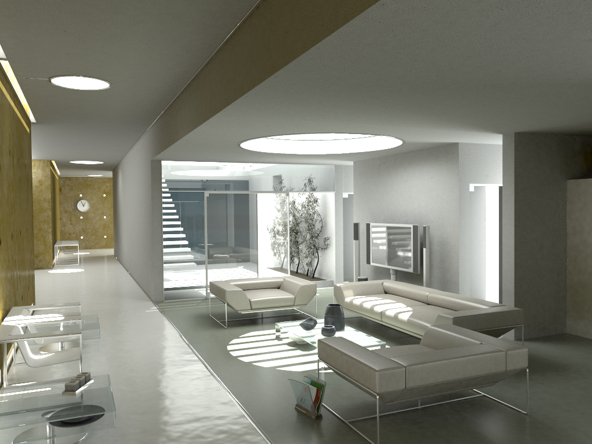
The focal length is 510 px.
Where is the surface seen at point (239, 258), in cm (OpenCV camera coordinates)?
(-114, 74, 1038)

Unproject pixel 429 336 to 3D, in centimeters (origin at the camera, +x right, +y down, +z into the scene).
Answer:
(130, 112, 500)

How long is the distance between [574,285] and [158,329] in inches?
230

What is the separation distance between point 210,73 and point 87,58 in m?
1.24

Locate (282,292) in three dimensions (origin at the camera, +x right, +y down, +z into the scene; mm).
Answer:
(-207, 1117, 8155)

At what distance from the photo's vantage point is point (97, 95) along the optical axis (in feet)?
22.6

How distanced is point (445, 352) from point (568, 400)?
145 cm

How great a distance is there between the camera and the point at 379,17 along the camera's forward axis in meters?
2.56

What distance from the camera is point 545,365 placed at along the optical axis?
5616 mm

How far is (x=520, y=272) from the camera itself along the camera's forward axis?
669cm

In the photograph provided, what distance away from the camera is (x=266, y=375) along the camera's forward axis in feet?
17.7

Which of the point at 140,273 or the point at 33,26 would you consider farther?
the point at 140,273

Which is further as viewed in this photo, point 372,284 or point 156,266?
point 156,266

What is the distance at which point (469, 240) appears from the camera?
768 centimetres

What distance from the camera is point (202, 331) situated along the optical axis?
7360 mm

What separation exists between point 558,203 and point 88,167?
16090mm

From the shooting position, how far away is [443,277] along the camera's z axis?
7.94 m

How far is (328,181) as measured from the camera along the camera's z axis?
11.2 metres

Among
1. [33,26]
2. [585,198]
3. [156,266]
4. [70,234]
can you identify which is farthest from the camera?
[70,234]

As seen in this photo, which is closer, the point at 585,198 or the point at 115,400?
the point at 115,400

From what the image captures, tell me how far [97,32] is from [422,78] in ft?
9.20

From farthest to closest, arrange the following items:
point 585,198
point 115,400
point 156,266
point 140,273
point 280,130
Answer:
point 140,273, point 156,266, point 585,198, point 280,130, point 115,400

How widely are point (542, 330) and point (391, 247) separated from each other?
2.76 meters
